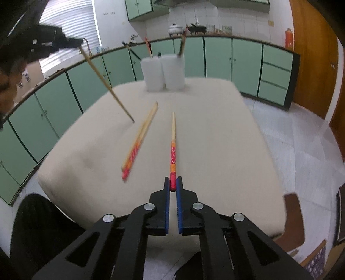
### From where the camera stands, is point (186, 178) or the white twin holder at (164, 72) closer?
point (186, 178)

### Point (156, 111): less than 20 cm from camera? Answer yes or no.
no

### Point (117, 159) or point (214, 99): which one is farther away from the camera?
point (214, 99)

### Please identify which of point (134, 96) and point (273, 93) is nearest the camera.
point (134, 96)

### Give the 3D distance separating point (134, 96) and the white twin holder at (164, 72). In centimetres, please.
approximately 13.7 cm

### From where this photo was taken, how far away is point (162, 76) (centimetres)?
approximately 41.9 cm

